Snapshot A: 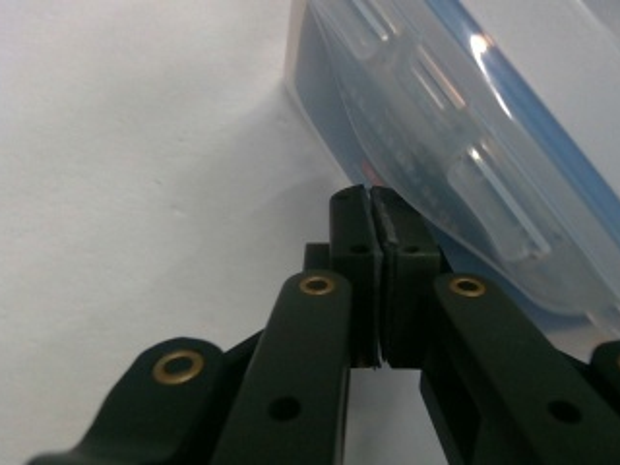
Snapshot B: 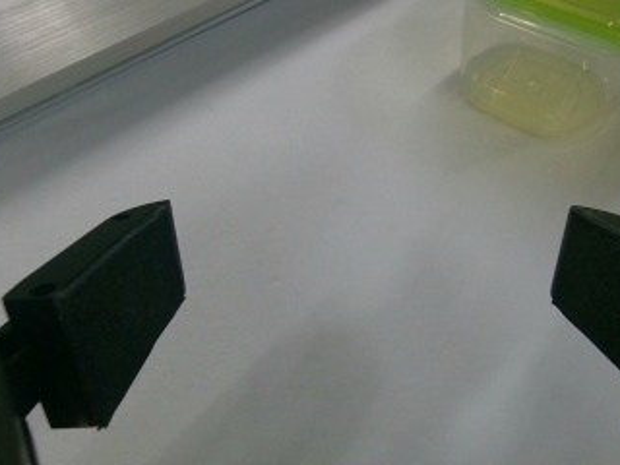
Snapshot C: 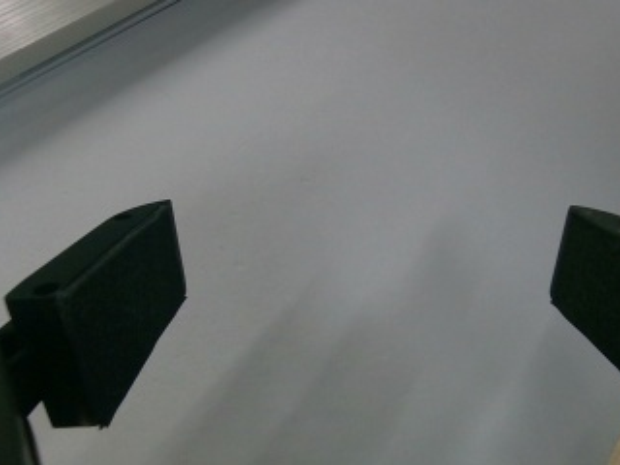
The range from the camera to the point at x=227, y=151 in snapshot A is 12.6cm.
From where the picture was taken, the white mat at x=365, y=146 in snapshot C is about 17.7cm away.
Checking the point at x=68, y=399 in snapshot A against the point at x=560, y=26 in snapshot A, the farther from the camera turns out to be the point at x=560, y=26 in snapshot A.
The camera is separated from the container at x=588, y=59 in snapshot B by 22.3cm.
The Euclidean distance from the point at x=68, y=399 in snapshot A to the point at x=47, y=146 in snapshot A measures 6.6cm.
